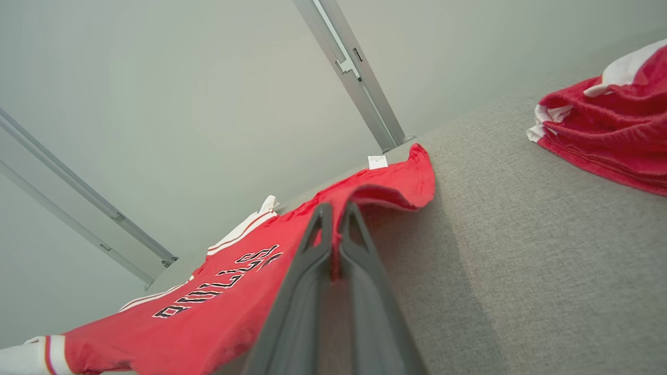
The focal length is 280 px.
Work out how far the surface at 497,20 is from the surface at 149,108. Use millimetres. A rough figure will do. Write numbers in words. nine hundred one millimetres
If I'm looking through this camera, how far away is the surface at 497,20? Use millimetres. A rough figure will do. Write numbers in words. five hundred seventy-seven millimetres
I'd like the distance from the camera to the surface at 615,175. Use millimetres. A rough figure will do. Write numbers in words. two hundred seven millimetres
How much farther into the scene does the surface at 550,43 lie than the surface at 533,259? Use millimetres. A rough figure will do. Write numbers in words. three hundred eighty-eight millimetres
Please verify whether the lens is less than 500 millimetres from the surface at 473,194. (Y/N) Y
